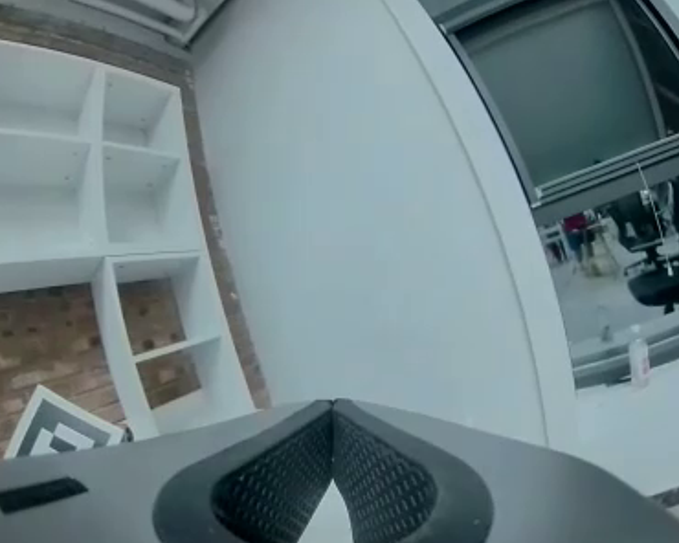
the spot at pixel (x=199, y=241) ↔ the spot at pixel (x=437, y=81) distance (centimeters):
82
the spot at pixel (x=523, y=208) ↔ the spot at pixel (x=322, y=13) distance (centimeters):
98
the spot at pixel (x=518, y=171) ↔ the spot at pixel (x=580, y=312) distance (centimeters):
64
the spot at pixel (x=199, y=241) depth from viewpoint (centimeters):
77
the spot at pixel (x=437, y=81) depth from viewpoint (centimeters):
65
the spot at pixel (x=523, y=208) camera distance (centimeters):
59
